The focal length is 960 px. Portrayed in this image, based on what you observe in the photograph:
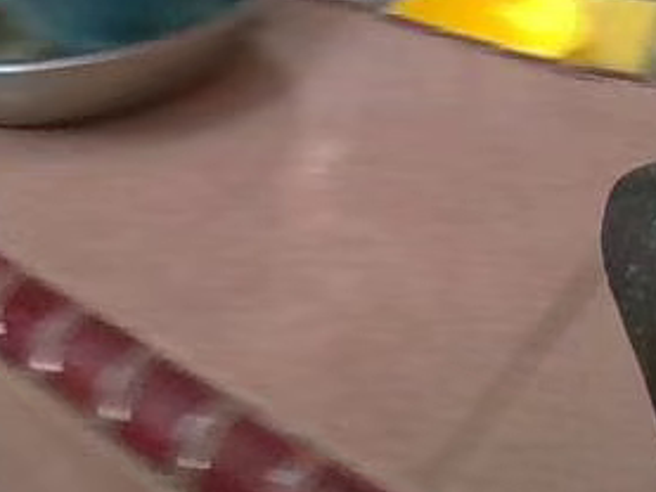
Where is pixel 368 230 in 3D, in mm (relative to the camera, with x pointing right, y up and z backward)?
(8, 4, -216)

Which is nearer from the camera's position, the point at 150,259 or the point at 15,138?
the point at 150,259

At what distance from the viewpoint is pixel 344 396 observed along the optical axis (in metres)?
0.18

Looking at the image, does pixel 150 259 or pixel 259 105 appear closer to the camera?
pixel 150 259

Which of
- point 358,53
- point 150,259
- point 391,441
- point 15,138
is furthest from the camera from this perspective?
point 358,53

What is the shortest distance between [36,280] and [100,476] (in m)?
0.04

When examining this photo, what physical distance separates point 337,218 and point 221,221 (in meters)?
0.03

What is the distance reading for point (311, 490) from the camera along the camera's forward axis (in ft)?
0.55

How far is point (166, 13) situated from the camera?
9.67 inches

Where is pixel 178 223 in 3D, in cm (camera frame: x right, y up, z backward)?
(-3.5, 0.5, -21.8)

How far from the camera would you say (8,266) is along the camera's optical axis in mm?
208

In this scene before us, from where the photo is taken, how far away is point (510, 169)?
9.21 inches

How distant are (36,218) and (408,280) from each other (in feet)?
0.29

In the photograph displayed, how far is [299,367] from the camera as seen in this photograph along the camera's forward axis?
0.19m

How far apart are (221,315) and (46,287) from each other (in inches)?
1.56

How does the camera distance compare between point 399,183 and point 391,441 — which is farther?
point 399,183

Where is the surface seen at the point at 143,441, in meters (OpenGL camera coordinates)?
(-0.035, -0.036, -0.179)

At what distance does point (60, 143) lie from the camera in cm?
24.2

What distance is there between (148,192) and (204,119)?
0.114ft

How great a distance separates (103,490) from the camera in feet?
0.63

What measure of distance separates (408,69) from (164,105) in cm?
7.1

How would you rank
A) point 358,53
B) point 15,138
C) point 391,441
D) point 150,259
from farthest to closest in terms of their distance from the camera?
point 358,53 → point 15,138 → point 150,259 → point 391,441

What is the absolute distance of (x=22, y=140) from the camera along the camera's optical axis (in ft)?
0.80
